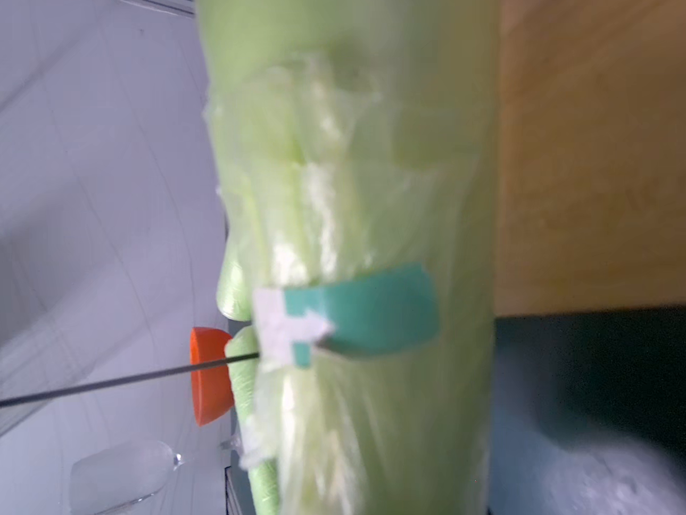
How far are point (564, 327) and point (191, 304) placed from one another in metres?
0.611

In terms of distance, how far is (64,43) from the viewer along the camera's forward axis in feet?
1.730

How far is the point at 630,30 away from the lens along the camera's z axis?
0.074 metres

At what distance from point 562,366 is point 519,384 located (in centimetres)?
1.7

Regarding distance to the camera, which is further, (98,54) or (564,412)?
(98,54)

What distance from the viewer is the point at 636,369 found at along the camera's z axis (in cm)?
8.0

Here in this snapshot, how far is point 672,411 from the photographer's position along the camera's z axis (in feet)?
0.242

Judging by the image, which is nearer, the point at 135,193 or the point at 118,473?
the point at 118,473

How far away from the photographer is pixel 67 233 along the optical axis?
1.783ft

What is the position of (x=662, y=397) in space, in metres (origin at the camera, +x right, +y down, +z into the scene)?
(0.073, 0.030, 0.075)

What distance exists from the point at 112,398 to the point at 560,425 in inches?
25.73

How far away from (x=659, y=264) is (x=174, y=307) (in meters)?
0.638

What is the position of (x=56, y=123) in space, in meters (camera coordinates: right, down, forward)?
(-0.391, -0.172, 0.530)

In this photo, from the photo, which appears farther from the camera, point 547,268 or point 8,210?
point 8,210

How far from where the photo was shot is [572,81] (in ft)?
0.281

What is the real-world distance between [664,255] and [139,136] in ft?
2.120

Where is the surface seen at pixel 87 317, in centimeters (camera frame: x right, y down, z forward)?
(-36.7, 8.1, 56.0)

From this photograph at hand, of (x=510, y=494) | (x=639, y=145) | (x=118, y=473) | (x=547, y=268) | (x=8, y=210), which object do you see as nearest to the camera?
(x=639, y=145)

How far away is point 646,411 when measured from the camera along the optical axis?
78 millimetres

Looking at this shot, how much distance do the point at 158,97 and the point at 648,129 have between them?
0.646 meters

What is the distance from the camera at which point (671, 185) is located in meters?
0.069

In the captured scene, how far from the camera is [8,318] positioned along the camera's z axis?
0.522m

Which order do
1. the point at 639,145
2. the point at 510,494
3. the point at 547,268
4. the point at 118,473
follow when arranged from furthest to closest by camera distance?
the point at 118,473
the point at 510,494
the point at 547,268
the point at 639,145
